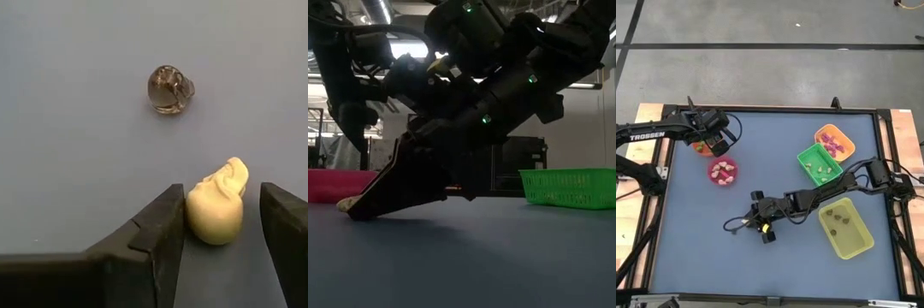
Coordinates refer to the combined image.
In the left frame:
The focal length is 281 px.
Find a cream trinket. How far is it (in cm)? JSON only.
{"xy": [216, 205], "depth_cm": 9.5}
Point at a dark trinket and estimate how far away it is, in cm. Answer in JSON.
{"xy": [169, 90], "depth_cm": 12.1}
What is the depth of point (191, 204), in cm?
9.7
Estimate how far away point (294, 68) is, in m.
0.16
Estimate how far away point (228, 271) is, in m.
0.10
